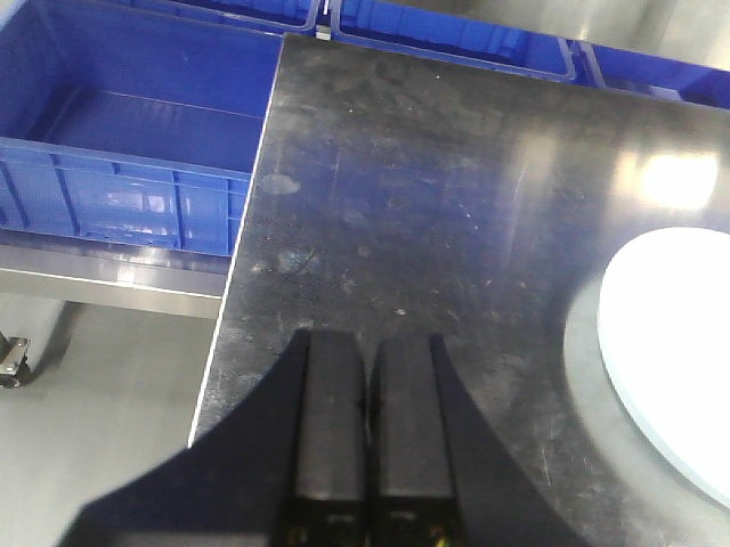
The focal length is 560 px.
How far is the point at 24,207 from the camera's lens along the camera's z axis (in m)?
0.73

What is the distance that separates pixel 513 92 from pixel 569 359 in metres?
0.24

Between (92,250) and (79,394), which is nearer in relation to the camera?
(92,250)

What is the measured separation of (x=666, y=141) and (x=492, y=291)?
233mm

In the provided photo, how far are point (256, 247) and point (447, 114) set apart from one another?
0.636 feet

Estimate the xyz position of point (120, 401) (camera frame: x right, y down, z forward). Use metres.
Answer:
(-0.444, 0.288, 1.072)

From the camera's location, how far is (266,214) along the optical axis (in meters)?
0.33

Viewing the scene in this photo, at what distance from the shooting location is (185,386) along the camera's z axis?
1112mm

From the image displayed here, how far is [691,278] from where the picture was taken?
35.1 cm

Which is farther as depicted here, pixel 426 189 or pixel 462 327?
pixel 426 189

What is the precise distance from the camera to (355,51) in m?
0.46

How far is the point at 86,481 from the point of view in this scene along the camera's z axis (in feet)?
3.18

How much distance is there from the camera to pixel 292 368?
0.330ft

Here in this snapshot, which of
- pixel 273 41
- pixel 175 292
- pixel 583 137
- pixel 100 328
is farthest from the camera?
pixel 100 328

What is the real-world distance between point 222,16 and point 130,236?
0.37m

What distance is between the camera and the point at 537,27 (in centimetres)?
43.9

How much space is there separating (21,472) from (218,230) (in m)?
0.59

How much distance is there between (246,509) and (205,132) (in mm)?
935

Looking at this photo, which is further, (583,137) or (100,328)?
(100,328)

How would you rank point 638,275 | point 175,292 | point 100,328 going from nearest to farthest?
point 638,275, point 175,292, point 100,328

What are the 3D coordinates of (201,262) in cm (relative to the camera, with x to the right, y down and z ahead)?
(-21.4, 1.9, 78.6)

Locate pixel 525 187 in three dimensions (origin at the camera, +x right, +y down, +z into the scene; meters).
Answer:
(0.116, -0.042, 0.388)

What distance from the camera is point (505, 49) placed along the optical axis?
102.0 centimetres
